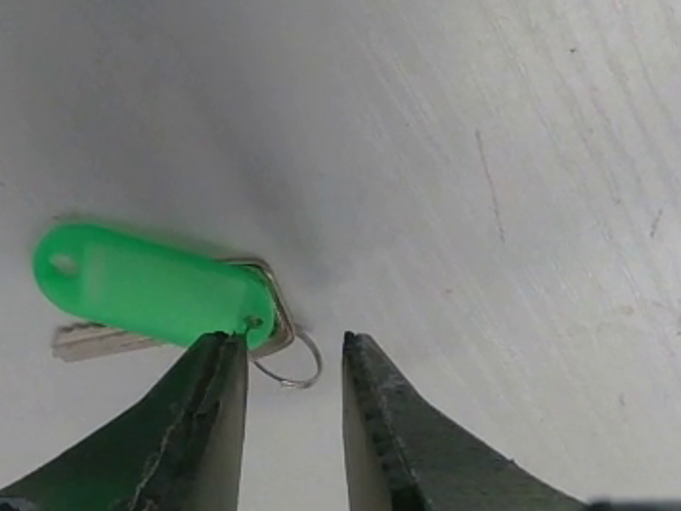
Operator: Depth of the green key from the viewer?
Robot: Approximately 16.3cm
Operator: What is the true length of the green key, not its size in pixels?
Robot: Approximately 5.0cm
